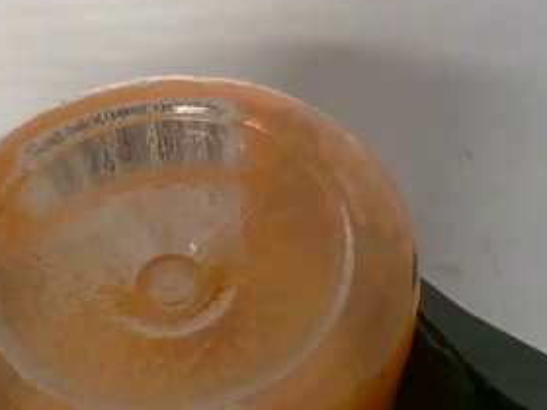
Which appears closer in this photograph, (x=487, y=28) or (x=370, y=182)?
(x=370, y=182)

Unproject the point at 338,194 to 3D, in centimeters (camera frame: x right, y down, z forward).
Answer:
(0.9, -0.2, 10.6)

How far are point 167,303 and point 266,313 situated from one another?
0.042 feet

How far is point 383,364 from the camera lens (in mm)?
94

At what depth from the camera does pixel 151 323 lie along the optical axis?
96mm

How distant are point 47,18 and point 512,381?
0.154m

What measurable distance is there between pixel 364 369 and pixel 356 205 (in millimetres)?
23

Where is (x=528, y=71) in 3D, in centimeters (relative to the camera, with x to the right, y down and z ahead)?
(6.4, -3.4, 19.4)

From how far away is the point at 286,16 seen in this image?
0.626 ft

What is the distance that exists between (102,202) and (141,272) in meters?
0.013

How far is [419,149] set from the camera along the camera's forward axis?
0.207 m

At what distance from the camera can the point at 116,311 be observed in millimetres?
97

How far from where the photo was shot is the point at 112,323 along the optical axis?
0.316 feet

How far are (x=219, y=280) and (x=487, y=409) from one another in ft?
0.122

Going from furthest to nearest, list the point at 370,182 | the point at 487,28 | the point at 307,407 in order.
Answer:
the point at 487,28
the point at 370,182
the point at 307,407

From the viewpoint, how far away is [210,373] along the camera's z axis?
0.091 meters

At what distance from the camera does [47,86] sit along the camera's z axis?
0.667 ft

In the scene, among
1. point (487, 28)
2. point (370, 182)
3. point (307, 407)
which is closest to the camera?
point (307, 407)

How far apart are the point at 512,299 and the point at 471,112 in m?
0.061

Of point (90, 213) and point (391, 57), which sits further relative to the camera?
point (391, 57)

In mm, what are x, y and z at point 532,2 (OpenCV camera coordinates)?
(62, -49, 186)

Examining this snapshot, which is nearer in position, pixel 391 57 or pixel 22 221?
pixel 22 221

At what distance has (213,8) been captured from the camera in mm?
190
